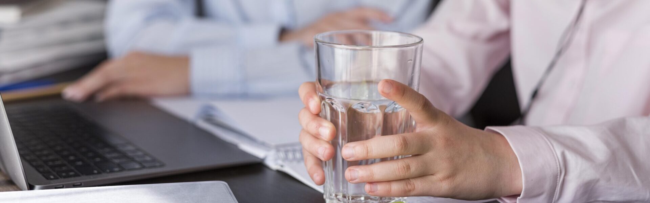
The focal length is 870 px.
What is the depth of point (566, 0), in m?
1.00
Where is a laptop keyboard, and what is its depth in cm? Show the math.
Location: (71, 143)
Edge pixels: (12, 128), (162, 164)
Size in the image = sqrt((162 - 12)^2 + (164 - 128)^2) = 154 px
Physical size ≈ 15.4 cm
Distance = focal length * physical size / size in the image = 870 * 15.4 / 154 = 87.0 cm
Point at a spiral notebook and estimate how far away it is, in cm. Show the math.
Location: (252, 128)
Edge pixels: (154, 99), (322, 186)
Size in the image = sqrt((322 - 154)^2 + (186 - 99)^2) = 189 px
Physical size ≈ 20.6 cm
Distance = focal length * physical size / size in the image = 870 * 20.6 / 189 = 94.8 cm
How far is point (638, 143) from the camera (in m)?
0.75
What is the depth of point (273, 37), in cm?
132.5
